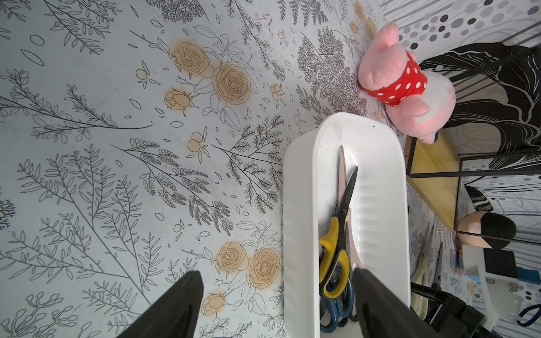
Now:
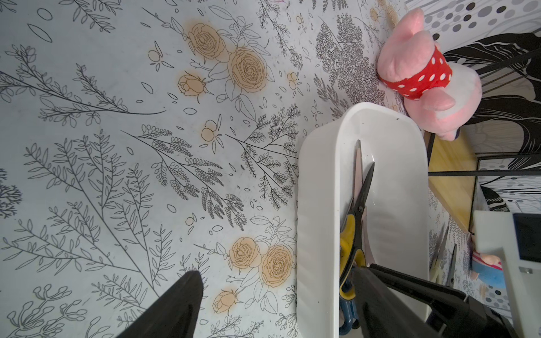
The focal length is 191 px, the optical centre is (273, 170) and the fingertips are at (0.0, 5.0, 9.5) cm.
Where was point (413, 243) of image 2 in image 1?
[395, 243]
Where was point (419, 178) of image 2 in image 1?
[398, 181]
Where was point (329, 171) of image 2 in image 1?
[307, 177]
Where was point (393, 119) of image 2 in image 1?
[369, 126]
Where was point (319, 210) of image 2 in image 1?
[300, 214]
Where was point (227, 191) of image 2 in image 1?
[213, 199]
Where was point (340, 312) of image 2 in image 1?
[324, 311]
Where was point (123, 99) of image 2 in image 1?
[112, 115]
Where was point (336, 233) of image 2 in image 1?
[315, 234]
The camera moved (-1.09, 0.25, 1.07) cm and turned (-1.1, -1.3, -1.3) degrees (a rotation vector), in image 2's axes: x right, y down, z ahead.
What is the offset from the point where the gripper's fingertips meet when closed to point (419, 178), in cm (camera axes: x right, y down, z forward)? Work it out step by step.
Match in image 1: (398, 181)
Lens distortion: small
Corrected for the turn = (398, 181) rotated by (1.1, 1.3, 1.3) degrees = (404, 180)
Shift in x = 404 - 419 = -15 px
Pixels from centre = 404 - 273 = 131 px
Depth = (focal length * move right - pixels from centre * move ahead) / shift = (191 * (-1.09) - 131 * 1.07) / (-15) = (-208.19 - 140.17) / (-15) = -348.36 / (-15) = 23.2 cm
Right of the camera = (x - centre x) * depth / focal length = (419 - 273) * 23.2 / 191 = 17.7 cm
Down from the camera = (y - centre y) * depth / focal length = (178 - 170) * 23.2 / 191 = 1.0 cm
Offset = (right, down, depth) - fingertips = (17.7, 1.0, 23.2) - (0.0, 5.0, 9.5) = (17.7, -4.0, 13.7) cm
Is that point where the fingertips would close? no
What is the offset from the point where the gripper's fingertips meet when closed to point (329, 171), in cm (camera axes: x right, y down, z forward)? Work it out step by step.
Match in image 1: (307, 177)
Lens distortion: small
Corrected for the turn = (307, 177) rotated by (1.1, 1.3, 1.3) degrees = (311, 174)
Shift in x = 311 - 329 = -18 px
Pixels from centre = 311 - 273 = 38 px
Depth = (focal length * move right - pixels from centre * move ahead) / shift = (191 * (-1.09) - 38 * 1.07) / (-18) = (-208.19 - 40.66) / (-18) = -248.85 / (-18) = 13.8 cm
Right of the camera = (x - centre x) * depth / focal length = (329 - 273) * 13.8 / 191 = 4.0 cm
Down from the camera = (y - centre y) * depth / focal length = (171 - 170) * 13.8 / 191 = 0.1 cm
Offset = (right, down, depth) - fingertips = (4.0, 0.1, 13.8) - (0.0, 5.0, 9.5) = (4.0, -4.9, 4.3) cm
Is that point where the fingertips would close? no
